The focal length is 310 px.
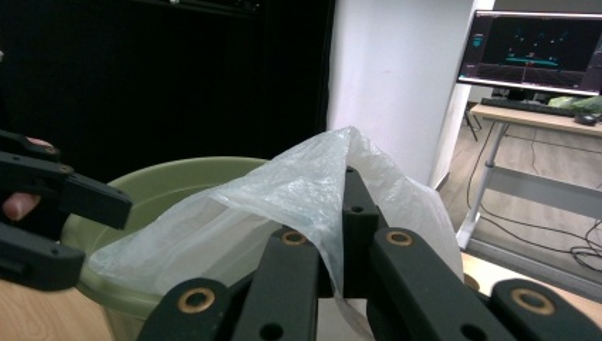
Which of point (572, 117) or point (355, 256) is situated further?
point (572, 117)

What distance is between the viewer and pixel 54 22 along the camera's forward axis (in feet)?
3.088

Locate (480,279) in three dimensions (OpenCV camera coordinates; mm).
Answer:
(287, 174, 489)

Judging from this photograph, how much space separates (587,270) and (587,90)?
882mm

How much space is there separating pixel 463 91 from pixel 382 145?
0.597 m

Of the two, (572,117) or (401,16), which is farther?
(401,16)

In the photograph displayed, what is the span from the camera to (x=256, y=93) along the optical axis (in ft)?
5.467

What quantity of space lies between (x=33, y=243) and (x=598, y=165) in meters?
3.853

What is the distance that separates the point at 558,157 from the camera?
9.648ft

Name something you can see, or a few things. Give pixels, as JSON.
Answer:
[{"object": "translucent film", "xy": [313, 188]}]

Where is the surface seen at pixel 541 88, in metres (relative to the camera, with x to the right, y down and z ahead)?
(1.173, -0.395, 1.489)

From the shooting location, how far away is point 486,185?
1723 millimetres

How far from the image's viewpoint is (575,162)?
2.791 meters

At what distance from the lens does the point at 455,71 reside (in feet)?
5.269

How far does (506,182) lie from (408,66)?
83.4 cm

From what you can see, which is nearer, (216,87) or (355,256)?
(355,256)

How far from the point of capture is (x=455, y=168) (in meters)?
2.706

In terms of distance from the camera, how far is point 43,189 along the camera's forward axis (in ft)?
0.607
